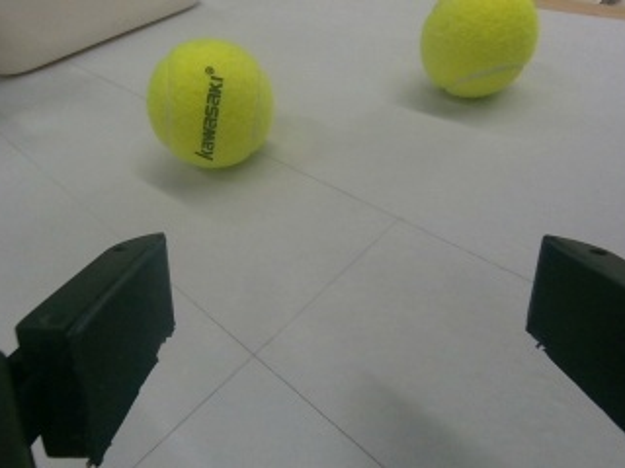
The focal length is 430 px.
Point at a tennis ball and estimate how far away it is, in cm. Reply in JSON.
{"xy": [208, 92], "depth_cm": 19.9}
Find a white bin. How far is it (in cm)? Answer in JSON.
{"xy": [16, 34], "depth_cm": 33.8}
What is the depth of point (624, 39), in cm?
31.4
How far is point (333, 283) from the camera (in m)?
0.178
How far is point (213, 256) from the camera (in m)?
0.194
